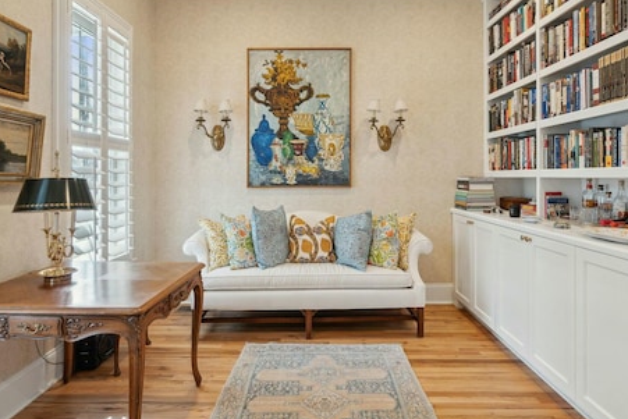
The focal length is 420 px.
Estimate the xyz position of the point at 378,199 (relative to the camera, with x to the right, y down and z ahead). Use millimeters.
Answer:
(648, -107, 4235)

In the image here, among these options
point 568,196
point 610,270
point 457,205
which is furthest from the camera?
point 457,205

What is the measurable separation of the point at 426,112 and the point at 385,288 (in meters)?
1.85

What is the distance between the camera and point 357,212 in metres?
4.25

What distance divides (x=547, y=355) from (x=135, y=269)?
246 cm

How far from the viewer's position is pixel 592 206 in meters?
2.66

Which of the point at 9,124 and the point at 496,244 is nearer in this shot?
the point at 9,124

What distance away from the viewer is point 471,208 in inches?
151

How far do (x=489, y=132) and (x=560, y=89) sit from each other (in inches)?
47.9

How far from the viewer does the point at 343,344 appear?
331 cm

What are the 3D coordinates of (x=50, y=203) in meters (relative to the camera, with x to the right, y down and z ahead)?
(-1.23, -0.03, 2.01)

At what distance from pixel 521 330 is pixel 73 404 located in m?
2.81

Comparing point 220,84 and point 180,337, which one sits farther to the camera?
point 220,84

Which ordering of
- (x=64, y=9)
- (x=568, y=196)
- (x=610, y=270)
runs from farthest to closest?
(x=568, y=196), (x=64, y=9), (x=610, y=270)

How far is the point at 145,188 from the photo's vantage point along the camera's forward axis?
13.2 ft

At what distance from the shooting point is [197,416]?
7.82ft

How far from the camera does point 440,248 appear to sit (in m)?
4.26

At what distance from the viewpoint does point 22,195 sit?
202 centimetres

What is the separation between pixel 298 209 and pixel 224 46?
179 cm

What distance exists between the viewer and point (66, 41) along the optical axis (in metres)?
2.65

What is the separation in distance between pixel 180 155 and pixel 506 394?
339 cm

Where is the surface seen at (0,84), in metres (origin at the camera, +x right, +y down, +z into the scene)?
(-1.59, -0.64, 2.14)
